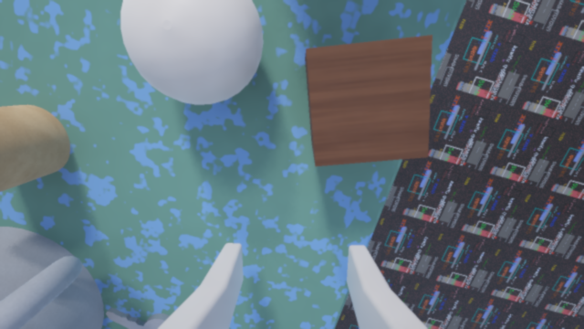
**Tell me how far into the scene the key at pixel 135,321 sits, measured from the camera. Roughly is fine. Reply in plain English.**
Around 6 inches.

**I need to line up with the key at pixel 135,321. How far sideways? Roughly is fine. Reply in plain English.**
Should be 3 inches left.

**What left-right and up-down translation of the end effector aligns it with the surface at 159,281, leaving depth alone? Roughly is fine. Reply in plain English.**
Go 3 inches left and 1 inch down.

